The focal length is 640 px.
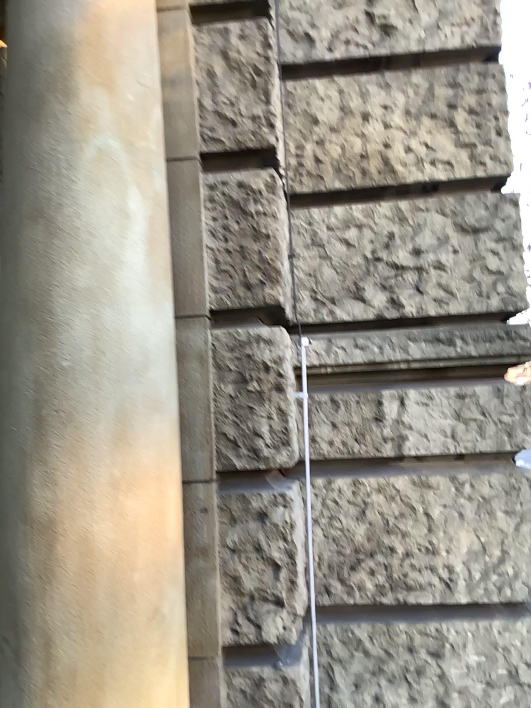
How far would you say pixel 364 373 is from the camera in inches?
95.7

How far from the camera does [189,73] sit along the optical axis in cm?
209

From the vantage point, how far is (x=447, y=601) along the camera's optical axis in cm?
225

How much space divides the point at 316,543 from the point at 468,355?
862 millimetres

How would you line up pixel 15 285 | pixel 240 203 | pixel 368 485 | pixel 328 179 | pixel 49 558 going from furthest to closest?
pixel 328 179
pixel 368 485
pixel 240 203
pixel 15 285
pixel 49 558

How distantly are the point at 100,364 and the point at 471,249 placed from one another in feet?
5.04

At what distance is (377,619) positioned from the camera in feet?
7.49

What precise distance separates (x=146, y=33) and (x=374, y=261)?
117cm

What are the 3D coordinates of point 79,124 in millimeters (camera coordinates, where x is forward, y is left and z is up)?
(1445, 415, 513)

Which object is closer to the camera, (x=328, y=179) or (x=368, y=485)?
(x=368, y=485)

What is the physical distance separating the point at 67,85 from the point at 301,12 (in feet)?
4.65

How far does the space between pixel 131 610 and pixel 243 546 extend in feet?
2.04

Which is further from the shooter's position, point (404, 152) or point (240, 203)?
point (404, 152)

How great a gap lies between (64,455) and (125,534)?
211 millimetres

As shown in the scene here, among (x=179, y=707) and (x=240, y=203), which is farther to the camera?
(x=240, y=203)

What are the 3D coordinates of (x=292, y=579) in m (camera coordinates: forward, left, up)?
(1.93, -0.08, -0.68)

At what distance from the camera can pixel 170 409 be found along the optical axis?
1485 millimetres

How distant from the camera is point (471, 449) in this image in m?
2.30

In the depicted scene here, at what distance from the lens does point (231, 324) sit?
202 cm

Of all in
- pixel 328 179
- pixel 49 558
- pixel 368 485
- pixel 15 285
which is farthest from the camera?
pixel 328 179

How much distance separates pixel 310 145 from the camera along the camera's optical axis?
2.47 m

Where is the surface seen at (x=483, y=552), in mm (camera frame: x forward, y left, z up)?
(2241, -760, -693)

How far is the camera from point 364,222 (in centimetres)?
243
